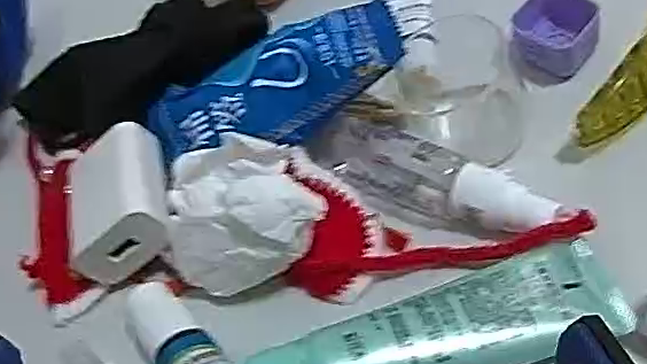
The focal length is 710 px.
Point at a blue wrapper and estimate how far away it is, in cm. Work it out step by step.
Position in the image: (305, 70)
Edge pixels: (165, 155), (394, 25)
Apparent size = √((394 - 165)² + (155 - 25)²) = 263 px
Real size ≈ 10.1 cm
Distance from the camera = focal length · real size / apparent size = 710 · 10.1 / 263 = 27.3 cm
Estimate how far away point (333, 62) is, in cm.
25.8
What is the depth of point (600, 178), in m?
0.242
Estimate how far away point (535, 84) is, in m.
0.278
